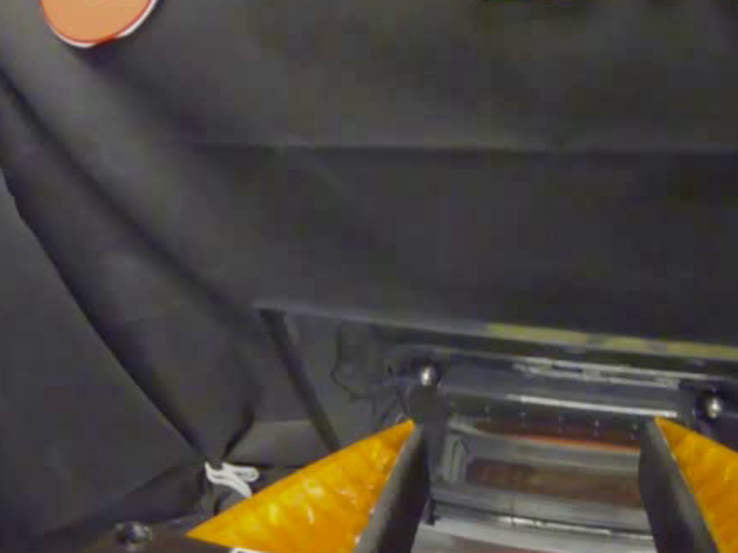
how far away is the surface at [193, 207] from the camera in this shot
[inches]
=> 29.3in.
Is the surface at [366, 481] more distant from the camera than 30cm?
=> Nope.
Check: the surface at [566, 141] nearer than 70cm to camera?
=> Yep.
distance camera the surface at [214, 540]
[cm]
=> 9.3cm.
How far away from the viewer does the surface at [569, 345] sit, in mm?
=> 233mm.
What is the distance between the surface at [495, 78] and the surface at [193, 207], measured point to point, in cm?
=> 47.3cm.
